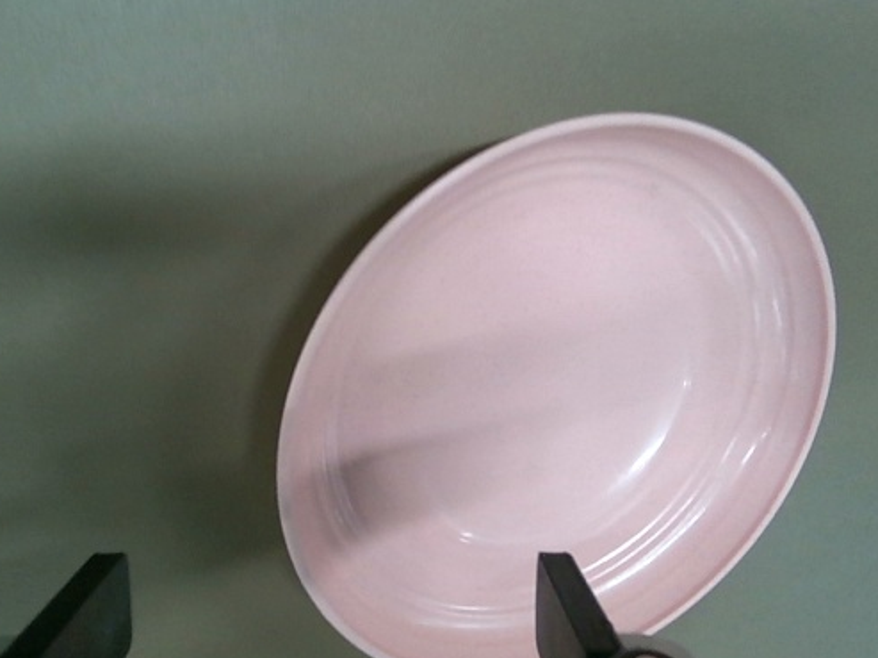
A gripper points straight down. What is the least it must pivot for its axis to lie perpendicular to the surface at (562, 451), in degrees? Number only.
1

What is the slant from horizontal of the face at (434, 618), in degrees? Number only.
40

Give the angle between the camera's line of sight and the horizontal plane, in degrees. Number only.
60

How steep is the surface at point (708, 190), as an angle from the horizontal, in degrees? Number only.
43

